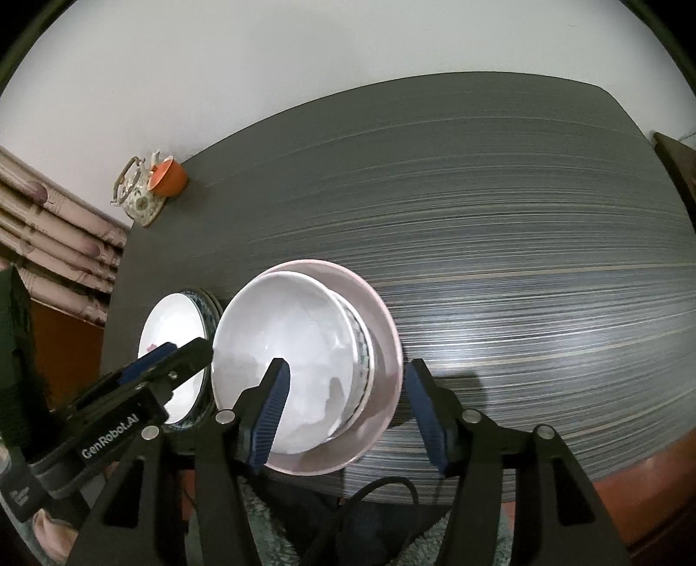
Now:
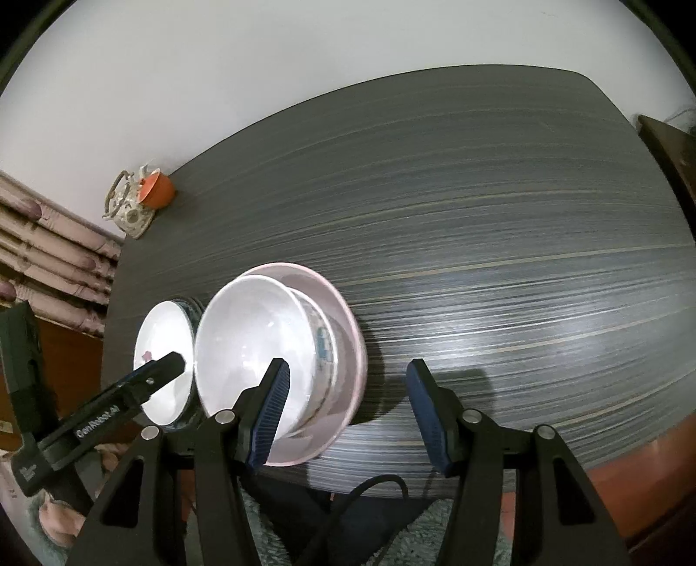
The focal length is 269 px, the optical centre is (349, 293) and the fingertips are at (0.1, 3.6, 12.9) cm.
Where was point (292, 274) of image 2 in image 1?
[326, 272]
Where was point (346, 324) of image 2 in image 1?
[378, 328]
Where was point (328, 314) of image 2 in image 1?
[362, 317]
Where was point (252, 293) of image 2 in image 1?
[281, 290]
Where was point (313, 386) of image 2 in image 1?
[351, 392]
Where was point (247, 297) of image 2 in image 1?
[275, 293]
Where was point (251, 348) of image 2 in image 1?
[274, 347]
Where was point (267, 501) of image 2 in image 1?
[278, 506]
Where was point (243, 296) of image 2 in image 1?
[271, 292]
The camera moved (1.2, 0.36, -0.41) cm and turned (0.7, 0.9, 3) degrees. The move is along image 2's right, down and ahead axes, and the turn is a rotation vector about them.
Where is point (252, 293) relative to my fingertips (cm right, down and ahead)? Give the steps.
Same point in image 1: (281, 290)
Lens distortion: too large to triangulate
Depth by eye ≈ 17.3 cm
Right of the camera ≈ -6.5 cm
Down from the camera ≈ 0.0 cm
Offset = (right, down, depth) - fingertips = (-6.5, 0.0, 17.3) - (0.1, 3.6, 12.9) = (-6.6, -3.6, 4.4) cm
Would the fingertips close on that exact spot? no
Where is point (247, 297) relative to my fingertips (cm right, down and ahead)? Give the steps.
Same point in image 1: (275, 293)
Lens distortion: too large to triangulate
Depth by eye ≈ 17.6 cm
Right of the camera ≈ -7.0 cm
Down from the camera ≈ 0.3 cm
Offset = (right, down, depth) - fingertips = (-7.0, 0.3, 17.6) - (0.1, 3.6, 12.9) = (-7.1, -3.3, 4.7) cm
Would the fingertips close on that exact spot? no
